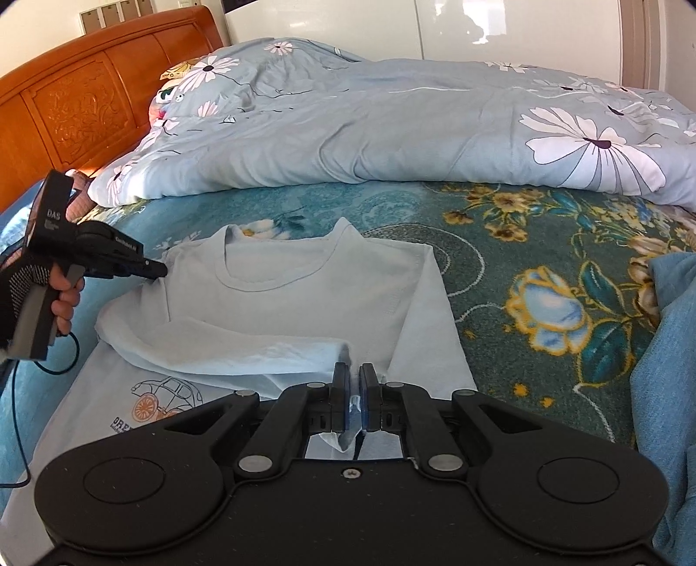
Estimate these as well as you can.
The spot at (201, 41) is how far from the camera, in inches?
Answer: 42.6
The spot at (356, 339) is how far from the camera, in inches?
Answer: 9.0
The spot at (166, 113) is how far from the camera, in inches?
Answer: 32.8
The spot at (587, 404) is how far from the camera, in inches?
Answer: 6.1
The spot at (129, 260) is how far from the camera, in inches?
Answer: 11.2
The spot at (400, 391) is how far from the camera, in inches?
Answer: 3.7
